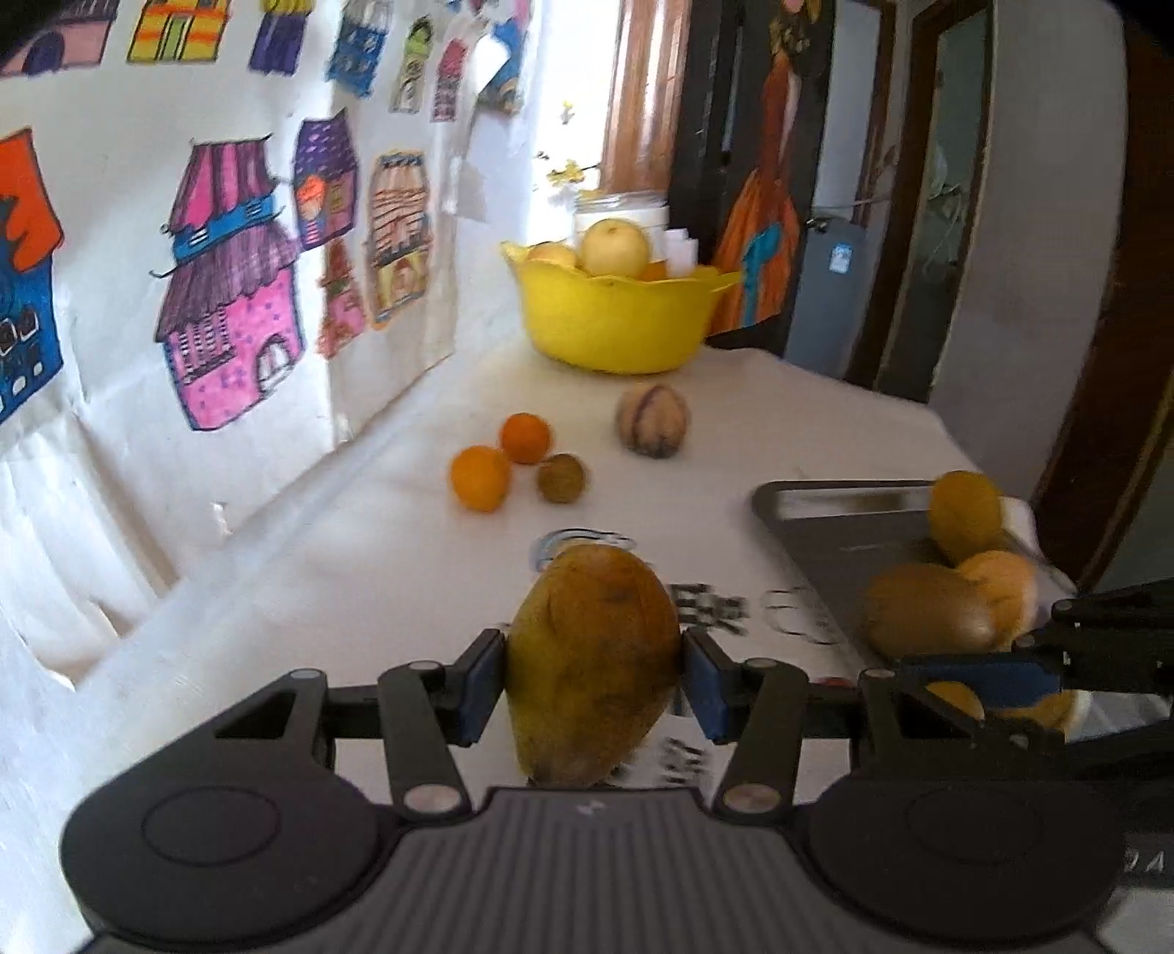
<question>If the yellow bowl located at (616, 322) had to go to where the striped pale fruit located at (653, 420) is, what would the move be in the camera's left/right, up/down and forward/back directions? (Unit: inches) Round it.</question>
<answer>1 right, 4 down, 3 back</answer>
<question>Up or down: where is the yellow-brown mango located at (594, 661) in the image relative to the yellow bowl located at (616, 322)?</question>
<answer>down</answer>
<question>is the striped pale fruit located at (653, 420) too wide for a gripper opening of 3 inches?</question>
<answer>No.</answer>
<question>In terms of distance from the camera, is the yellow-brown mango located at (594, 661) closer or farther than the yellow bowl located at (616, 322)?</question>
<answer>closer</answer>
